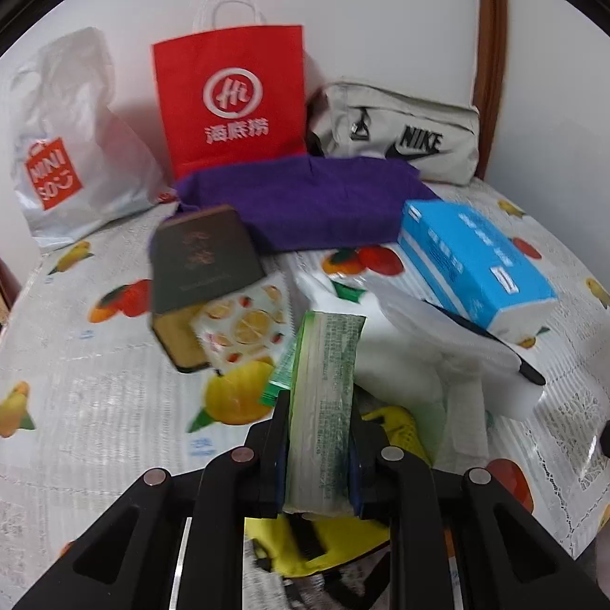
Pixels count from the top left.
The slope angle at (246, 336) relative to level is 86 degrees.
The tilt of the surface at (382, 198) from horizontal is 4 degrees.
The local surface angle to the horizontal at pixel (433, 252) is 87 degrees.
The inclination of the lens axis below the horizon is 45 degrees.
